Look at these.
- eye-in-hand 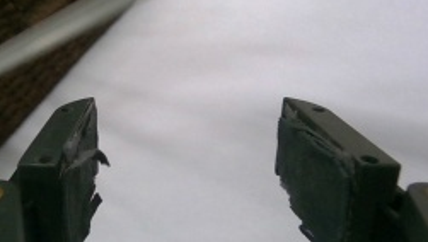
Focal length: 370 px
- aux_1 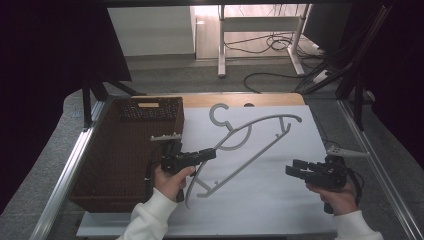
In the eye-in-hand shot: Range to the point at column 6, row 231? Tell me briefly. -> Estimated at 5.7 cm.
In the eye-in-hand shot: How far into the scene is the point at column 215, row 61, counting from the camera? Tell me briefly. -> Looks like 33.1 cm.
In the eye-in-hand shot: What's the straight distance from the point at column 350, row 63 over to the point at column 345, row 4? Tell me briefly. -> It's about 6.7 cm.
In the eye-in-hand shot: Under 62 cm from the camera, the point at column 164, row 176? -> yes
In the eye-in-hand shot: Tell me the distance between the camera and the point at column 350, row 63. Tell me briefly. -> Roughly 27.3 cm.
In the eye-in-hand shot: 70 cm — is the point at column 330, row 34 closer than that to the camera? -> yes
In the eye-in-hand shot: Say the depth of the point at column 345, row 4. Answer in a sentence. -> The camera is 31.2 cm from the point at column 345, row 4.
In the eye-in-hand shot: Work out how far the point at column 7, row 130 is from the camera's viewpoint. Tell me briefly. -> Depth: 38.3 cm.
